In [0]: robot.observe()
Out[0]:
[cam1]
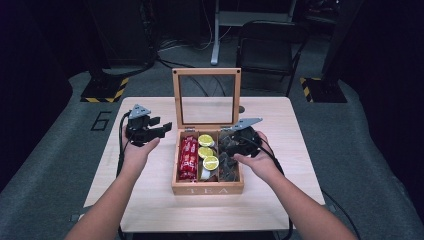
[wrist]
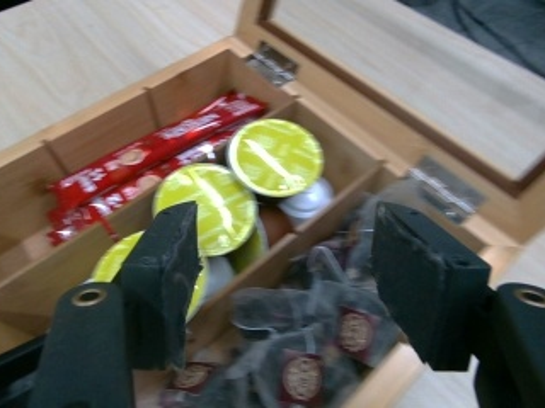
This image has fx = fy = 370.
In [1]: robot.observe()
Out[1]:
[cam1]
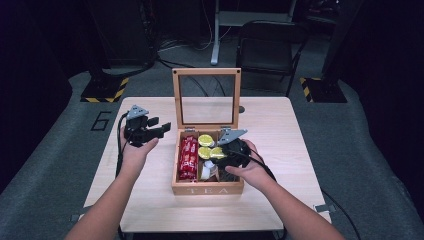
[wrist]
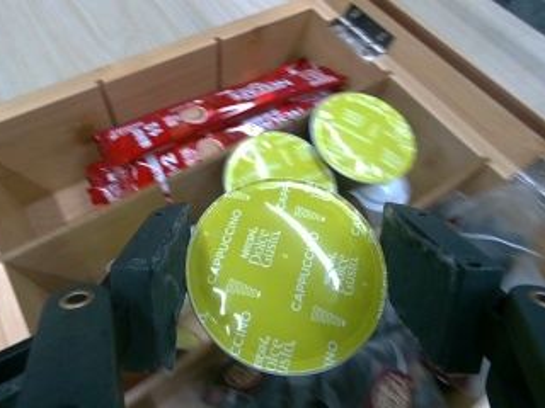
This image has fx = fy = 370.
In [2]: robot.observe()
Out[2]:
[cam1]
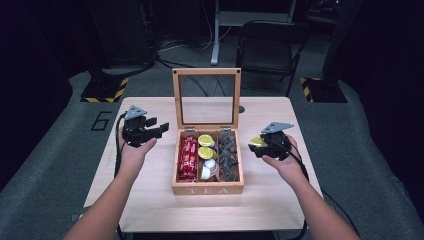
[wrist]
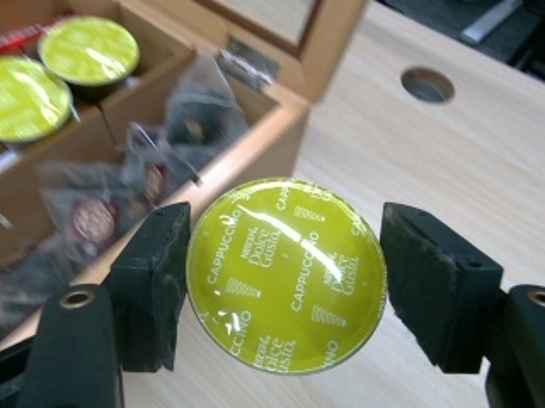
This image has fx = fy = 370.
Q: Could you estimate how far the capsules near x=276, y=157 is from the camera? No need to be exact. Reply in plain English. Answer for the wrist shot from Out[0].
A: 8 inches, roughly.
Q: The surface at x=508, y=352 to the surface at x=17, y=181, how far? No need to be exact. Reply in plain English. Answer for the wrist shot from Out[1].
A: approx 9 inches
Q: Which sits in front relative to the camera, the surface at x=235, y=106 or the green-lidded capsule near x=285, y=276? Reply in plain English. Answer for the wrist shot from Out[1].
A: Pretty sure it's the green-lidded capsule near x=285, y=276.
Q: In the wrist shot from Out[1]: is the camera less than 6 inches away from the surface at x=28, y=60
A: nope
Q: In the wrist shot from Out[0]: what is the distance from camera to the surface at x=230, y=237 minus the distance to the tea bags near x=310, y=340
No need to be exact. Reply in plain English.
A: by 1 inch
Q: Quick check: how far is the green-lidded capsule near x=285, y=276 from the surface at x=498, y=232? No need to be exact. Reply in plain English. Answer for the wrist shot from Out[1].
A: About 5 inches, straight-line.
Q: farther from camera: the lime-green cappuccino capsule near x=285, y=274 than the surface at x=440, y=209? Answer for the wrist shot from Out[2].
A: nope
